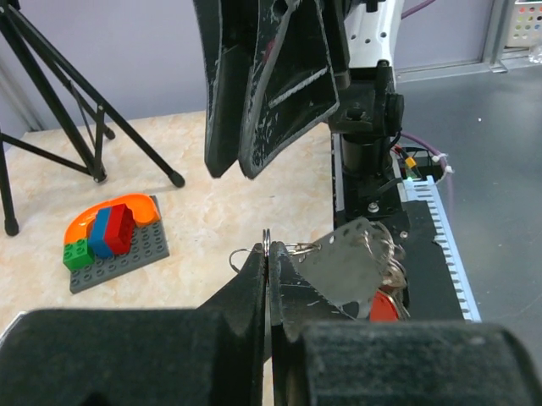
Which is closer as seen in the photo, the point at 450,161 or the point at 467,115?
the point at 450,161

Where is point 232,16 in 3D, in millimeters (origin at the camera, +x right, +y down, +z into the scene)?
(-20, -96, 188)

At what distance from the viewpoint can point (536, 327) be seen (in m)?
0.322

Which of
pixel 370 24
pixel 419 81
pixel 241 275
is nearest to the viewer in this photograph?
pixel 241 275

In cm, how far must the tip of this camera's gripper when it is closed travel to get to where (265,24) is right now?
10.6

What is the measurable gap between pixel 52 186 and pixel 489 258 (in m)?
0.682

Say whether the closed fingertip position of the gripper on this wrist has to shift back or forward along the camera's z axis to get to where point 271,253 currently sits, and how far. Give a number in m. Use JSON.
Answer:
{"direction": "back", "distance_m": 0.020}

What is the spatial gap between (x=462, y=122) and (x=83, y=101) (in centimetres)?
64.4

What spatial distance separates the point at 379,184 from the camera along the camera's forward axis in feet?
1.565

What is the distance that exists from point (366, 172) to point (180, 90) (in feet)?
1.584

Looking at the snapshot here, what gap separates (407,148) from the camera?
0.540m

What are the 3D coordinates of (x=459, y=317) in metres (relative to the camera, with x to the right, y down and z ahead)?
(0.176, 0.107, 0.340)

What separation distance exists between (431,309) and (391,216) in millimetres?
126

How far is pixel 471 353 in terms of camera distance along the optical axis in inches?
1.26

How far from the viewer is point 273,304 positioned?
85mm

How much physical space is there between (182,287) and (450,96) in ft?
1.753

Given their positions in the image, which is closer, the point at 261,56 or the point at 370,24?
the point at 261,56

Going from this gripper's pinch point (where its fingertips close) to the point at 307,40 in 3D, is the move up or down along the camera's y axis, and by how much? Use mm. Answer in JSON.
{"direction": "up", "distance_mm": 106}

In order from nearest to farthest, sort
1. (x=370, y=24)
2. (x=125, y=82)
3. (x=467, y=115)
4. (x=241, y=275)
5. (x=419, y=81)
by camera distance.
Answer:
(x=241, y=275) → (x=370, y=24) → (x=467, y=115) → (x=419, y=81) → (x=125, y=82)

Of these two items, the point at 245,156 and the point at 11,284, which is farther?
the point at 11,284

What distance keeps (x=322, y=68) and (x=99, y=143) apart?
452mm

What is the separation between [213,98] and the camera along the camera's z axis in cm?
18.5

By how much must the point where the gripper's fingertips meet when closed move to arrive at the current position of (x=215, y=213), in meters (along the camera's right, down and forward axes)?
(-0.078, -0.004, 0.369)

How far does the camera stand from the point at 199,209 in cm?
53.1

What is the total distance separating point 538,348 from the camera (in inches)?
12.17

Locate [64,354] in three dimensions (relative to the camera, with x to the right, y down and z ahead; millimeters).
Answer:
(-18, 13, 31)

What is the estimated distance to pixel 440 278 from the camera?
14.68 inches
